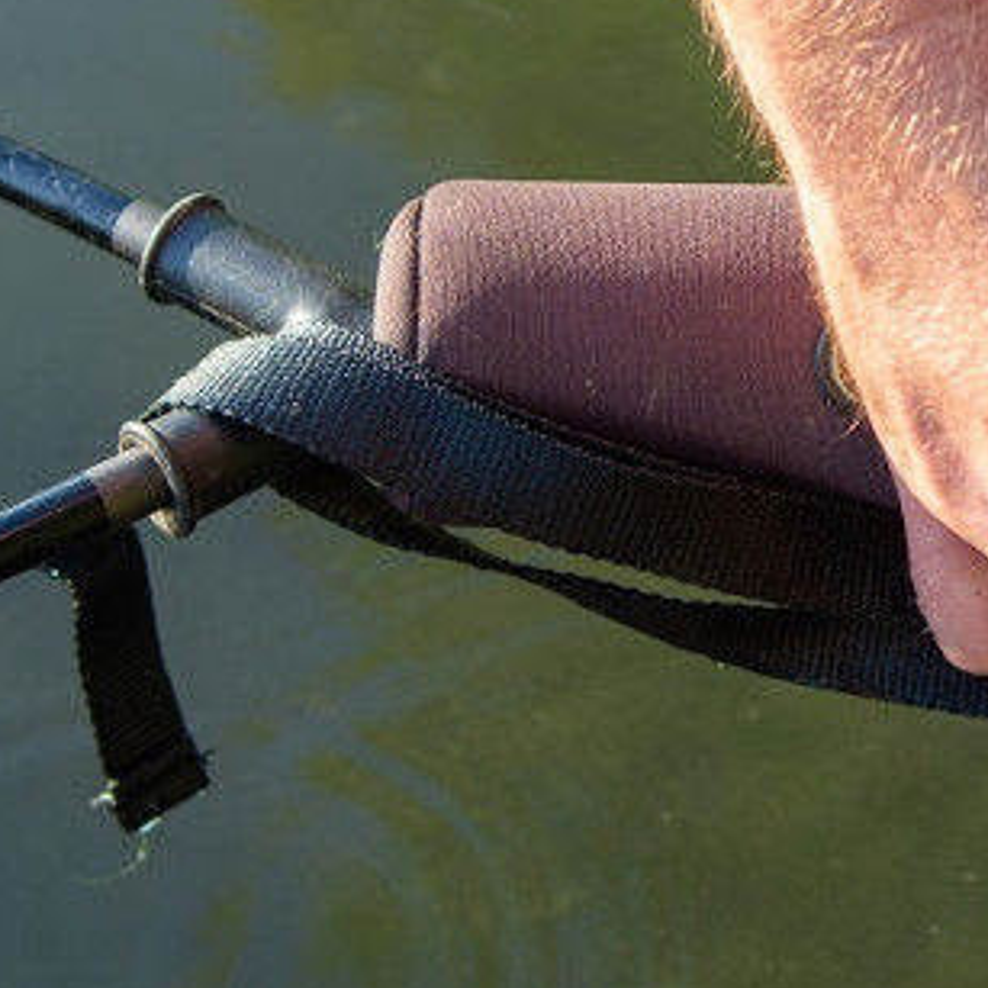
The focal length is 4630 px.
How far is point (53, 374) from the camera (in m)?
1.04
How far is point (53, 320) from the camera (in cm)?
105.2
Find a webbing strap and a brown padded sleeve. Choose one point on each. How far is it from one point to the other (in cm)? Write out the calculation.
Webbing strap: pixel (748, 548), depth ≈ 81.5 cm
Brown padded sleeve: pixel (632, 316), depth ≈ 80.7 cm
Offset in the image plane ≈ 4.5 cm
Depth offset = 81.5 − 80.7 = 0.8 cm
Distance = √(offset in the image plane² + depth offset²) = √(4.5² + 0.8²) = 4.6 cm
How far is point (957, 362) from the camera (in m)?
0.73
